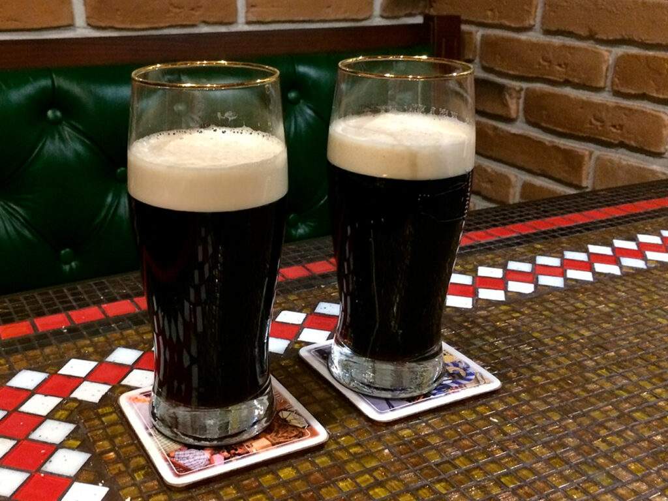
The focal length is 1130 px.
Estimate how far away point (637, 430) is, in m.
0.619
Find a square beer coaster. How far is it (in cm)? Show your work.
Pixel: (223, 457)
Edge pixels: (143, 443), (327, 436)
Size in pixels = √((327 - 143)² + (443 - 436)²) = 184 px
Actual size ≈ 9.7 cm
Depth = focal length · actual size / size in pixels = 1130 · 9.7 / 184 = 59.6 cm
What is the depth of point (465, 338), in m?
0.731
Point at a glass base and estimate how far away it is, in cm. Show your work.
Pixel: (214, 420)
Edge pixels: (154, 424), (273, 415)
Size in pixels = √((273 - 154)² + (424 - 415)²) = 119 px
Actual size ≈ 6.4 cm
Depth = focal length · actual size / size in pixels = 1130 · 6.4 / 119 = 60.8 cm
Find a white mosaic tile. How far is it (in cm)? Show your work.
Pixel: (66, 462)
Edge pixels: (42, 468), (89, 456)
Size in pixels = √((89 - 42)² + (468 - 456)²) = 49 px
Actual size ≈ 2.5 cm
Depth = focal length · actual size / size in pixels = 1130 · 2.5 / 49 = 57.7 cm
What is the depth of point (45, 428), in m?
0.614
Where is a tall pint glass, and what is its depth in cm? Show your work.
Pixel: (207, 241)
Edge pixels: (205, 61), (213, 443)
Size in pixels = √((213 - 205)² + (443 - 61)²) = 382 px
Actual size ≈ 19.7 cm
Depth = focal length · actual size / size in pixels = 1130 · 19.7 / 382 = 58.3 cm
